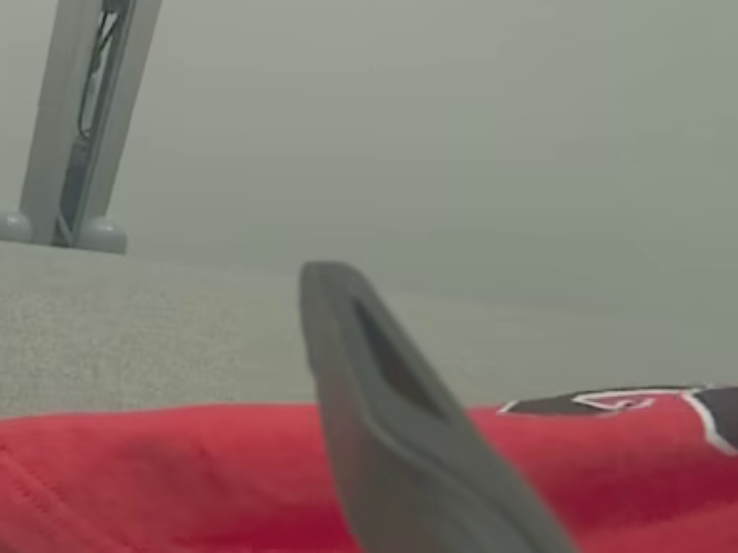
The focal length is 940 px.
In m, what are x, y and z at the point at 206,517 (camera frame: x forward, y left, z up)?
(0.240, 0.041, -0.062)

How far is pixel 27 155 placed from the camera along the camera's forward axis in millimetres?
653

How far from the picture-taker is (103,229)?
71.0 centimetres

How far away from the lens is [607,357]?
0.500 metres

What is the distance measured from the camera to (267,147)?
725 mm

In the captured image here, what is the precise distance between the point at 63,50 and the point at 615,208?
48.0 cm

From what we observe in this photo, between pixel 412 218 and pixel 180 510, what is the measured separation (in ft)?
1.893

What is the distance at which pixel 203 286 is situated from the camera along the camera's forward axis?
423 millimetres

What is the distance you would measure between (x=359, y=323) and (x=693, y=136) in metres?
0.796

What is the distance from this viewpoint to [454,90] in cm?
75.1

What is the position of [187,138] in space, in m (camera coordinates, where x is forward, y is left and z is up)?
(0.701, 0.136, 0.104)

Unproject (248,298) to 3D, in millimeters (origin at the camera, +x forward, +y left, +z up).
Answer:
(426, 54, -10)

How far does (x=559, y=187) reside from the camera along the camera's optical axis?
2.712ft

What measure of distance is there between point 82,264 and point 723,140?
61.1cm

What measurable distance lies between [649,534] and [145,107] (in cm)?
50.3

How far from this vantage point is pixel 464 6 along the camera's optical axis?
718mm

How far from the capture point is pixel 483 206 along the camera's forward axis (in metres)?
0.814

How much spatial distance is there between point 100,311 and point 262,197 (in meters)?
0.384
